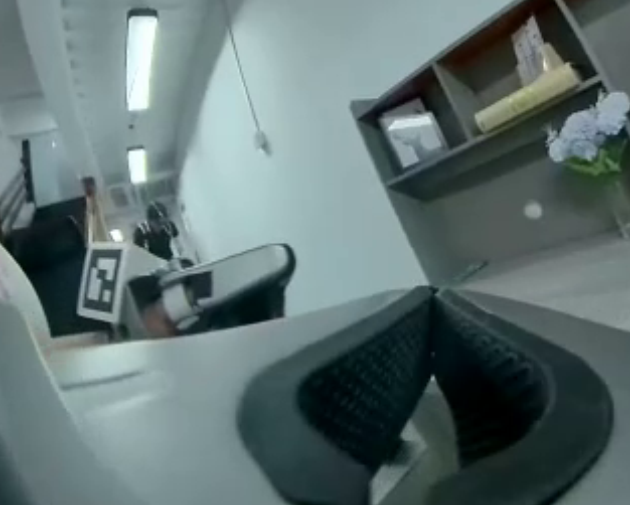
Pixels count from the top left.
The camera's distance to pixel [182, 57] is greater than its distance to pixel [626, 167] by 2.1 meters.
The camera is separated from pixel [568, 161] by 0.4 meters.
Judging by eye, pixel [200, 49] is 2.3 meters from the camera.
From the lens, pixel [282, 218] is about 1.9 meters away.
